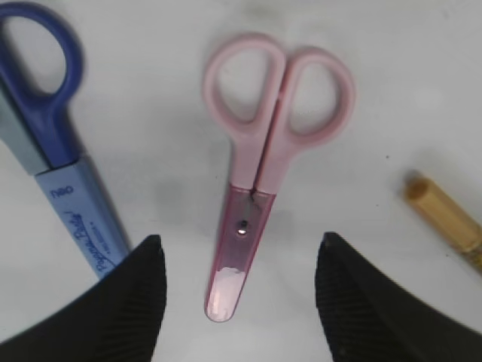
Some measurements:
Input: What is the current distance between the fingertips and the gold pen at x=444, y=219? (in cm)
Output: The gold pen at x=444, y=219 is 7.9 centimeters away.
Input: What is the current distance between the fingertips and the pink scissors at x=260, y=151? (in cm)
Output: The pink scissors at x=260, y=151 is 3.4 centimeters away.
